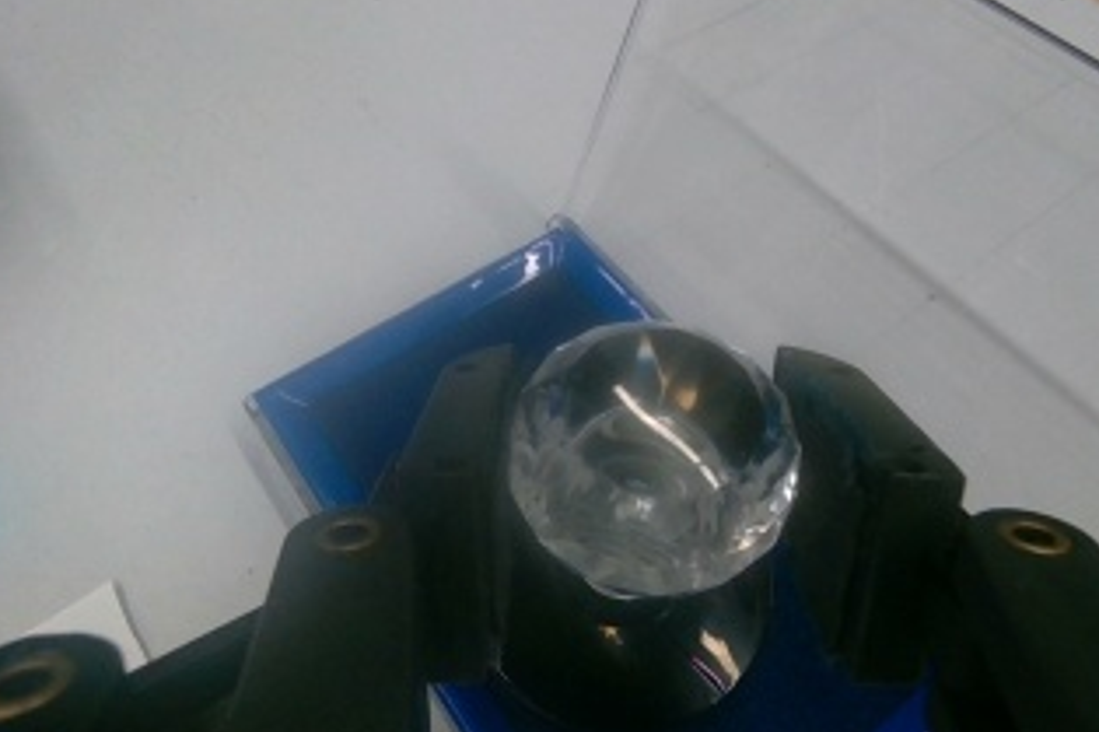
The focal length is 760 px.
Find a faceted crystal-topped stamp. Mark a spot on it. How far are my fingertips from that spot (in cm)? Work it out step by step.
Where the fingertips would meet: pixel (642, 450), depth ≈ 11.2 cm
Faceted crystal-topped stamp: pixel (652, 453), depth ≈ 9.0 cm
Forward = object depth − fingertip depth = 9.0 − 11.2 = -2.2 cm
Right of the fingertips ≈ -0.1 cm
Down from the fingertips ≈ -0.1 cm
Total distance = √(forward² + right² + down²) = √((-2.2)² + (-0.1)² + (-0.1)²) = 2.2 cm
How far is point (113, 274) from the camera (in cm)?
19.7
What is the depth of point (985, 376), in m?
0.185
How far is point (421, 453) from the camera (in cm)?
8.2
